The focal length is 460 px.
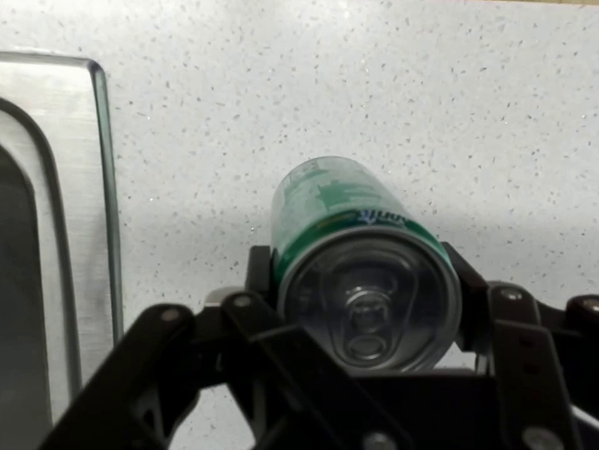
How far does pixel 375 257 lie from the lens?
0.139 m

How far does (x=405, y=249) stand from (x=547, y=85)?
226mm

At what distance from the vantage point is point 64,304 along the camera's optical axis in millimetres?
281

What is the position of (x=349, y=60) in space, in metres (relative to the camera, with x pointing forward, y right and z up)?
(0.277, 0.030, 0.099)

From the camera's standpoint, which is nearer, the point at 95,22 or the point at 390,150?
the point at 95,22

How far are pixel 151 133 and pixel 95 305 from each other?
11.5 centimetres

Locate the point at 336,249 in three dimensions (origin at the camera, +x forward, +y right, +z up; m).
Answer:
(0.137, 0.011, -0.007)

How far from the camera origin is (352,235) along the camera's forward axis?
0.444 feet

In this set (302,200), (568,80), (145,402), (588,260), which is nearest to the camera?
(145,402)

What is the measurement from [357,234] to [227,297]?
0.042m

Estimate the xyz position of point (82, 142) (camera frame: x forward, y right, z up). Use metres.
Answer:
(0.260, -0.128, 0.048)

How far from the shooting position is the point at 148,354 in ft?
0.323

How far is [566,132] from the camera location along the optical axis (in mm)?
309

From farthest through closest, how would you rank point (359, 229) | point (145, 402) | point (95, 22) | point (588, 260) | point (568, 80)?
point (588, 260), point (568, 80), point (95, 22), point (359, 229), point (145, 402)

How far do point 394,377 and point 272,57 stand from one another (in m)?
0.221

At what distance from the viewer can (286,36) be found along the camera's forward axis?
26.8cm

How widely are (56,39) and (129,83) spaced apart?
4.6cm

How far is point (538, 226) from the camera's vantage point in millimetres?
321

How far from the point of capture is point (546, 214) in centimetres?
32.0

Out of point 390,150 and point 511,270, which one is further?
point 511,270

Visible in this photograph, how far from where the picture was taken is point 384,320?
146 millimetres

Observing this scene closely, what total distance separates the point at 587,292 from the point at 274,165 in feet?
0.789

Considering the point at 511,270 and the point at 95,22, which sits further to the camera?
the point at 511,270
